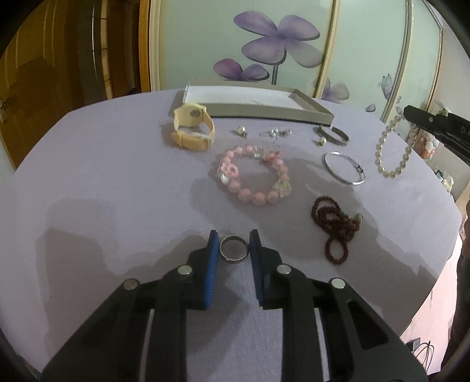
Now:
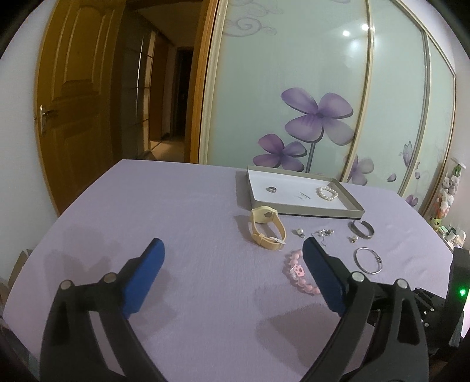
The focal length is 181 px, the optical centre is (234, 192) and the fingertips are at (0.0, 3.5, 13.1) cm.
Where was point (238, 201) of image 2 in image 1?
[170, 112]
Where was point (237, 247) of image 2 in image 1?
[153, 153]
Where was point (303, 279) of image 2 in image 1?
[237, 182]
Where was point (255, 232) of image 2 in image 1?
[174, 131]
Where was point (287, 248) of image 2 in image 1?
[220, 148]
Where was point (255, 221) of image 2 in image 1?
[179, 123]
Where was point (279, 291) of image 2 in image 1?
[201, 199]
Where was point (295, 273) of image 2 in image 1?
[224, 174]
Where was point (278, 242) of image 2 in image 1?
[201, 138]
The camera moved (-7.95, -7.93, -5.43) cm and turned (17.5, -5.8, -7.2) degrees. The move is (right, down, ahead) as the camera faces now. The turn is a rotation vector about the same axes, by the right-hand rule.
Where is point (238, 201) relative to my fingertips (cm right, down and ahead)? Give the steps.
In image 1: (170, 112)
Lens distortion: too large to triangulate
Depth by eye ≈ 38.8 cm
Right of the camera = (x − centre x) × depth / focal length = (238 − 234) × 38.8 / 181 = 0.9 cm
Down from the camera = (y − centre y) × depth / focal length = (201 − 192) × 38.8 / 181 = 1.9 cm
Offset = (right, down, depth) − fingertips = (0.9, 1.9, 38.8) − (0.0, 3.5, 13.1) = (0.9, -1.6, 25.7) cm
Between the fingers? no
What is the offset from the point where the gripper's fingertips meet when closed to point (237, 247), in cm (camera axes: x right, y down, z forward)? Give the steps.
In image 1: (153, 153)
Lens distortion: too large to triangulate
Depth by eye ≈ 27.3 cm
Right of the camera ≈ 0.5 cm
Down from the camera ≈ 8.6 cm
Offset = (right, down, depth) − fingertips = (0.5, 8.6, 27.3) − (0.0, 3.5, 13.1) = (0.5, 5.1, 14.2) cm
Between the fingers? no
